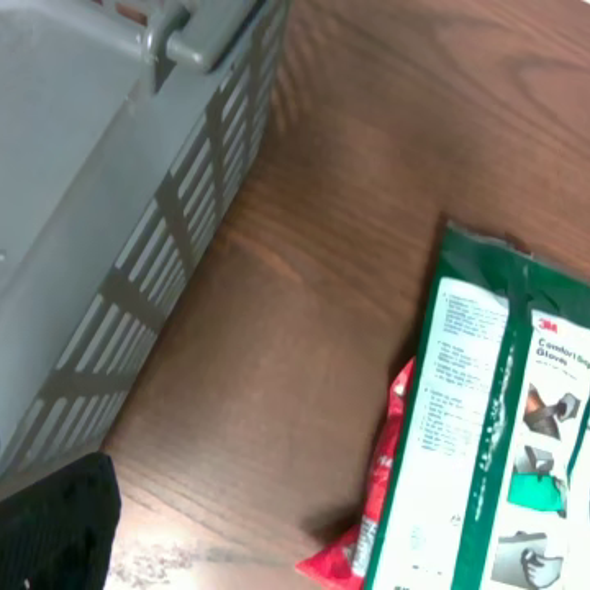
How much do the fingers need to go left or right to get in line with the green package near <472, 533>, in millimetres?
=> right by 76 millimetres
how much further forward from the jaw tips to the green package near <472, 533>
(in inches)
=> 6.3 inches
